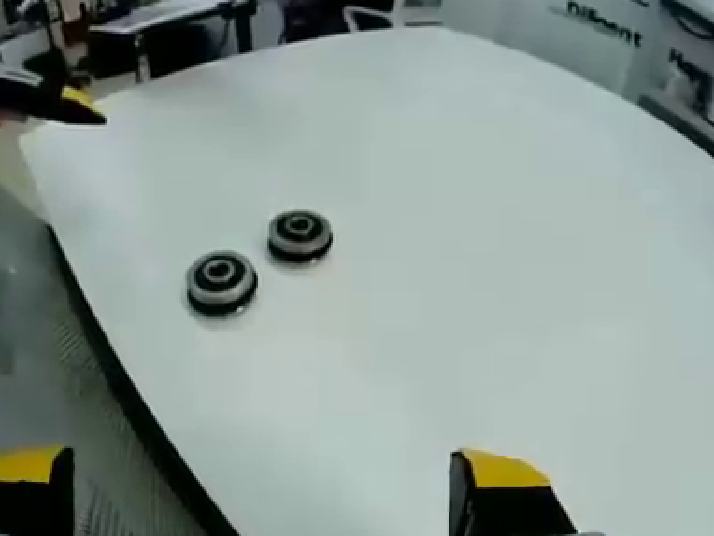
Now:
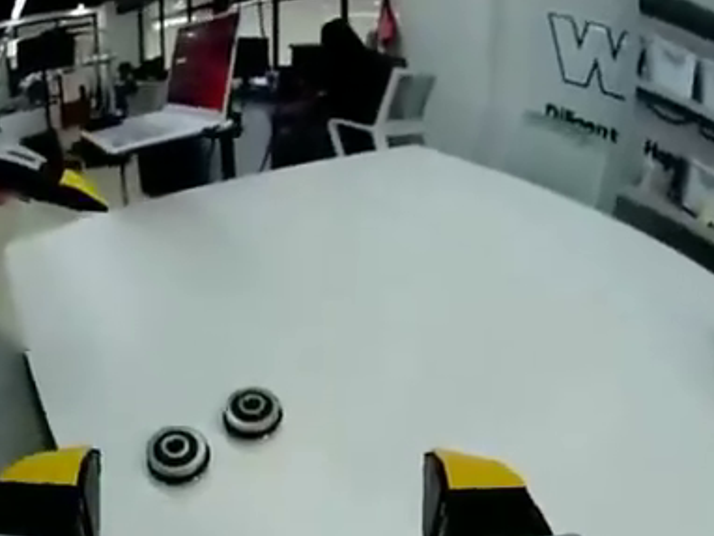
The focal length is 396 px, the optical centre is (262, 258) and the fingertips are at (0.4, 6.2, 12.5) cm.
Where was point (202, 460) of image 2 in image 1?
[248, 286]
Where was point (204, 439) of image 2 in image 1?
[249, 263]
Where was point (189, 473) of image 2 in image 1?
[234, 300]
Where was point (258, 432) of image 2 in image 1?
[306, 254]
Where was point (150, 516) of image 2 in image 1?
[191, 352]
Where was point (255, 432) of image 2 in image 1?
[302, 254]
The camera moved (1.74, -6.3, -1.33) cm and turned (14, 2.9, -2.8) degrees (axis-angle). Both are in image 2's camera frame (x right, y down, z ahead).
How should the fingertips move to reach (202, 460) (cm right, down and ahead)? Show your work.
Match in image 1: (248, 286)
Lens distortion: too large to triangulate
Depth ≈ 24.0 cm
Right of the camera ≈ -4.1 cm
Down from the camera ≈ 13.6 cm
From the fingertips = (right, down, depth) − fingertips = (-4.1, 13.6, 24.0) − (0.4, 6.2, 12.5) = (-4.5, 7.4, 11.5) cm
Between the fingers? no
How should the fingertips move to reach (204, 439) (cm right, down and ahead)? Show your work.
Match in image 1: (249, 263)
Lens distortion: too large to triangulate
Depth ≈ 25.6 cm
Right of the camera ≈ -4.1 cm
Down from the camera ≈ 12.8 cm
From the fingertips = (right, down, depth) − fingertips = (-4.1, 12.8, 25.6) − (0.4, 6.2, 12.5) = (-4.5, 6.6, 13.1) cm
Between the fingers? no
